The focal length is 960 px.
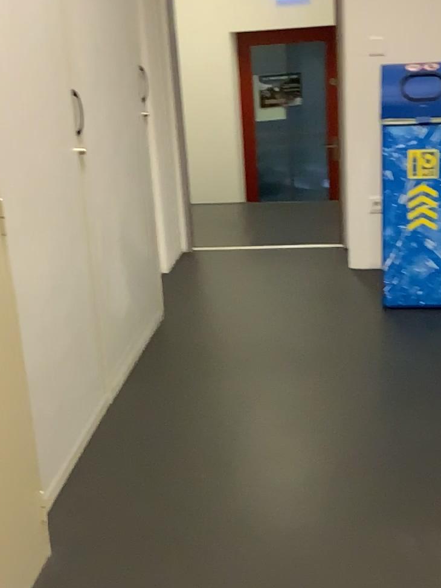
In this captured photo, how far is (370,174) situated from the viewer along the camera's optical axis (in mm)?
4787

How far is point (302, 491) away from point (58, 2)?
5.47ft

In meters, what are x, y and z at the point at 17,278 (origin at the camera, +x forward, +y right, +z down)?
(2.48, -0.52, -0.04)

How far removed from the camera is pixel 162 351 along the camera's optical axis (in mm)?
4099

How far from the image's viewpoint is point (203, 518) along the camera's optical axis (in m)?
2.77

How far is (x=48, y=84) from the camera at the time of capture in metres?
2.90

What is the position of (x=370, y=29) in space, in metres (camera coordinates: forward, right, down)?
(4.74, 0.74, -1.30)

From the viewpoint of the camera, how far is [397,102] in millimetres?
4198

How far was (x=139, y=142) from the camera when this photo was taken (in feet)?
14.1

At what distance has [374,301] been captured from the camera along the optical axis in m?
4.59

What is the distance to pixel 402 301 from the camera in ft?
14.4

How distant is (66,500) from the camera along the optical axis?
114 inches

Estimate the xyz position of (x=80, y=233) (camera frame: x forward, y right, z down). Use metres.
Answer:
(3.21, -0.46, -0.20)
